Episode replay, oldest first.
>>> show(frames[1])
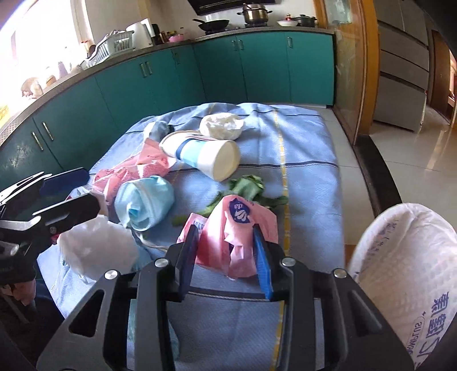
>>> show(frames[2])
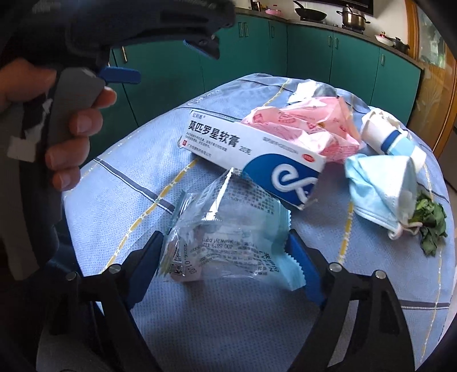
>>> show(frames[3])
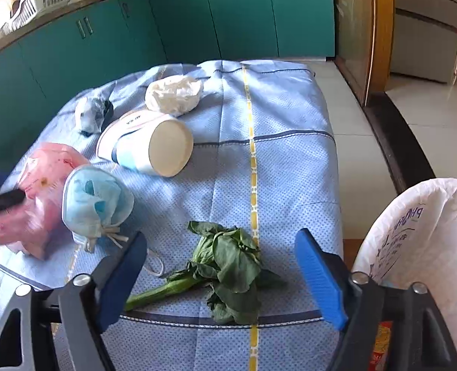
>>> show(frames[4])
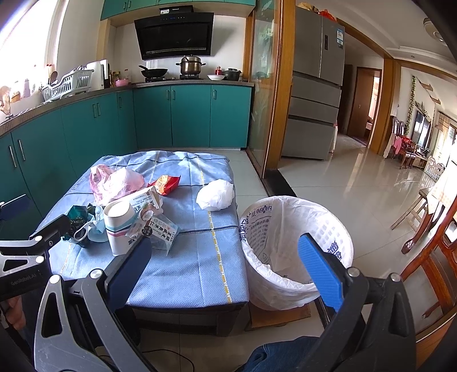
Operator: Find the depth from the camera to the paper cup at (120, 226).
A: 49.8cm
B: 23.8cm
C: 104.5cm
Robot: B
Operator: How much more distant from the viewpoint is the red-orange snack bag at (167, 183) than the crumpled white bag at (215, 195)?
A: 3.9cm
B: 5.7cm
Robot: B
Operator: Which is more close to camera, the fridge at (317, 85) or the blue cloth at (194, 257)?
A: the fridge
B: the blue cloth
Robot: B
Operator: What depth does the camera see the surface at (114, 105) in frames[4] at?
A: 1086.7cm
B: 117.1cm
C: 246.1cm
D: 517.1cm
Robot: B
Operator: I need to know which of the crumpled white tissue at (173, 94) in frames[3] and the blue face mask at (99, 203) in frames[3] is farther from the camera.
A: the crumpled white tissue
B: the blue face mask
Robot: A
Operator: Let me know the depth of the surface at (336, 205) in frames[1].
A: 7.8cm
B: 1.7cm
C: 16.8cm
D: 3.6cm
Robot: C
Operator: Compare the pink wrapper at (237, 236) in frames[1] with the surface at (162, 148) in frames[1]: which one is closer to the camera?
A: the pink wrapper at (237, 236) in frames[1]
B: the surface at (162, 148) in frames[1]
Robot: A
